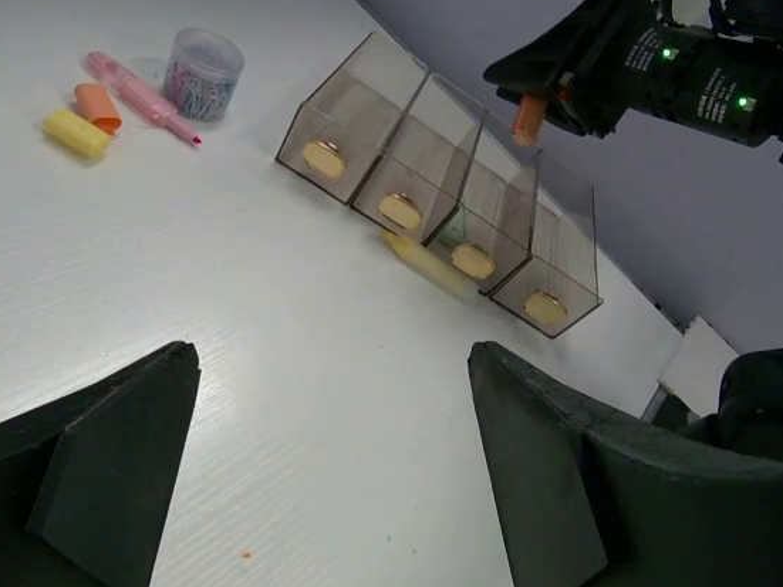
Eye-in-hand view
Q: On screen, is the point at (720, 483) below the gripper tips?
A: yes
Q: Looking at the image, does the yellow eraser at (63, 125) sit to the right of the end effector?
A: no
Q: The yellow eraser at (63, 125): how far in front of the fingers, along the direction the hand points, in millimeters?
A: 253mm
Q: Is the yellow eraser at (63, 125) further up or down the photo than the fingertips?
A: up
